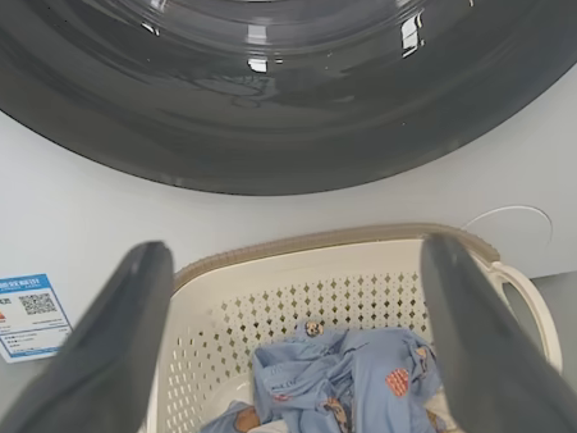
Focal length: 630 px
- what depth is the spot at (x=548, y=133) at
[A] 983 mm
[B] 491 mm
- B
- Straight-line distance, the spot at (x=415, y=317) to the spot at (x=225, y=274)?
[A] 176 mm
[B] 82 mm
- A
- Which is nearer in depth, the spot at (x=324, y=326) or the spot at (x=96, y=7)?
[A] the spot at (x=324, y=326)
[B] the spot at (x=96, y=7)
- B
